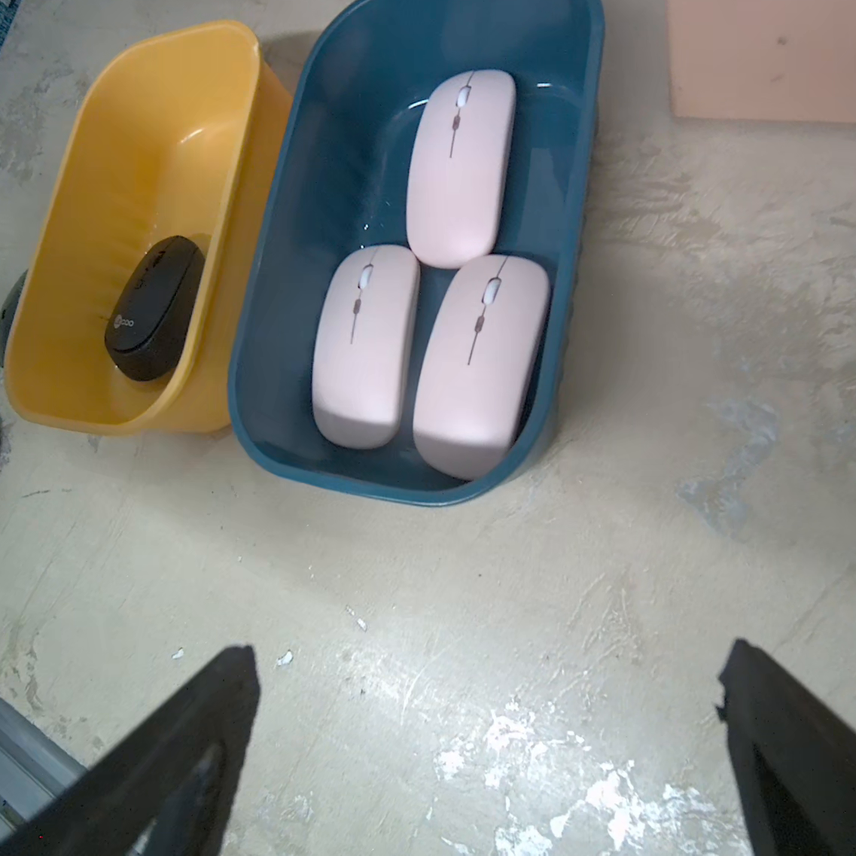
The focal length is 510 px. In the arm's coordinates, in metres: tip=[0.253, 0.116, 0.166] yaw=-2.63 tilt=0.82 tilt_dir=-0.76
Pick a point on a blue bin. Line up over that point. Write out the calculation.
Blue bin: at (508, 13)
Where the gripper would land: (589, 622)
Gap right in the picture ~ -0.020 m
Gap up in the picture ~ 0.279 m
Picture right, in the arm's axes = (cos(yaw), sin(yaw)) = (cos(-2.63), sin(-2.63)) = (-0.872, -0.490)
Picture up, in the arm's axes = (-sin(yaw), cos(yaw)) = (0.490, -0.872)
Move = gap right * picture right + gap up * picture up = -0.020 * (-0.872, -0.490) + 0.279 * (0.490, -0.872) = (0.154, -0.233) m
Target = tip + move = (0.253, 0.116) + (0.154, -0.233) = (0.407, -0.117) m
Distance to move = sqrt(0.154**2 + (-0.233)**2) = 0.279 m
Lined up before moving (within 0.02 m)? 0.279 >= 0.02, so no
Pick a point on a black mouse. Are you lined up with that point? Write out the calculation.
Black mouse: at (147, 327)
Where the gripper would land: (589, 622)
Gap right in the picture ~ -0.282 m
Gap up in the picture ~ 0.164 m
Picture right, in the arm's axes = (cos(yaw), sin(yaw)) = (cos(-2.63), sin(-2.63)) = (-0.872, -0.490)
Picture up, in the arm's axes = (-sin(yaw), cos(yaw)) = (0.490, -0.872)
Move = gap right * picture right + gap up * picture up = -0.282 * (-0.872, -0.490) + 0.164 * (0.490, -0.872) = (0.326, -0.005) m
Target = tip + move = (0.253, 0.116) + (0.326, -0.005) = (0.579, 0.111) m
Distance to move = sqrt(0.326**2 + (-0.005)**2) = 0.326 m
Lined up (within 0.02 m)? 0.326 >= 0.02, so no
